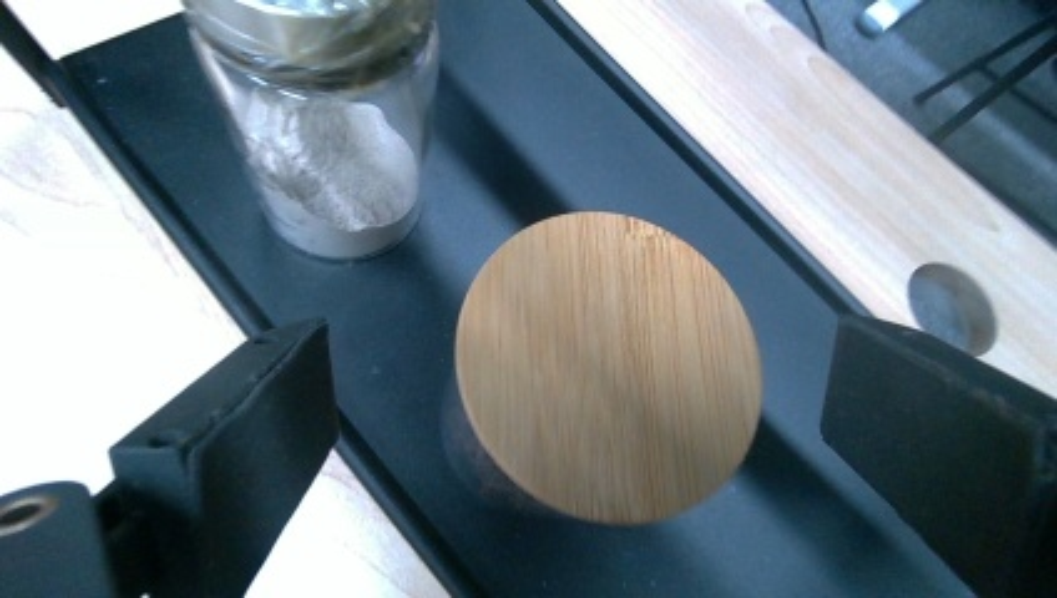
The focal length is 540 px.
**Across, is the round bamboo lid bigger than 3 cm? Answer yes or no.**
Yes.

**How much distance separates the camera from the round bamboo lid? Give it in centimeters.**
Depth: 11.4 cm.

